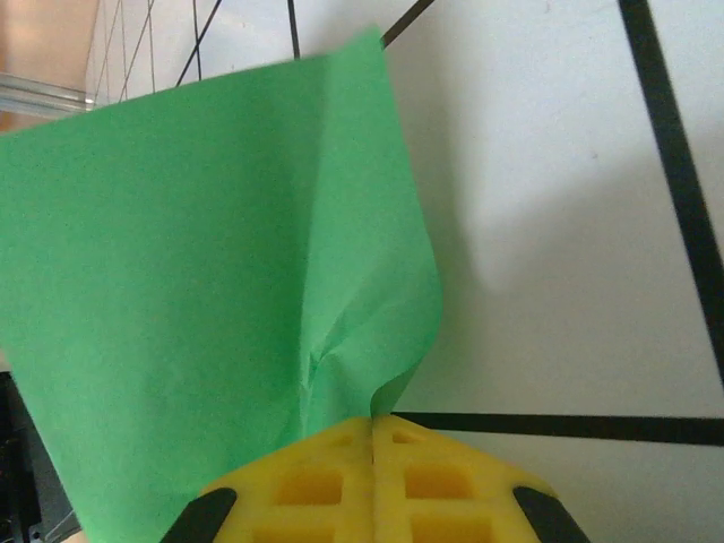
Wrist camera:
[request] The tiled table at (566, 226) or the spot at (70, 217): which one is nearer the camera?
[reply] the tiled table at (566, 226)
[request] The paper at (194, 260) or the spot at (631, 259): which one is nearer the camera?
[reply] the spot at (631, 259)
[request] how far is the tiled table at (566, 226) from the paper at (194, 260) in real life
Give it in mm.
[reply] 90 mm
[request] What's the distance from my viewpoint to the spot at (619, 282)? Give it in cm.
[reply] 7.4 cm
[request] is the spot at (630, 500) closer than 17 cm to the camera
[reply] yes
